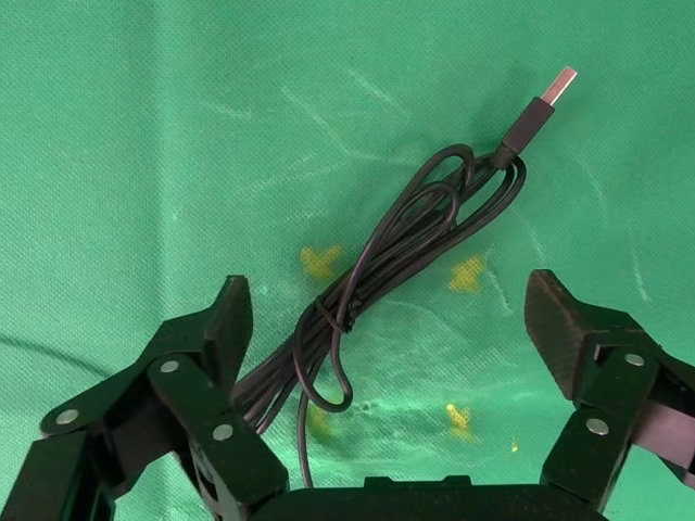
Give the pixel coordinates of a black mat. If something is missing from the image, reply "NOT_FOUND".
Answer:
NOT_FOUND
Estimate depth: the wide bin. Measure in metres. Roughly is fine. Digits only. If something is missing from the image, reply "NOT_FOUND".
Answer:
NOT_FOUND
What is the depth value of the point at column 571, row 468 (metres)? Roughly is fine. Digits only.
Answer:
0.07
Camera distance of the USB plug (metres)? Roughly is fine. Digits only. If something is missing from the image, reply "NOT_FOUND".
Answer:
0.15
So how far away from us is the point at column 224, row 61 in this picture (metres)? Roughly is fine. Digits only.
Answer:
0.16
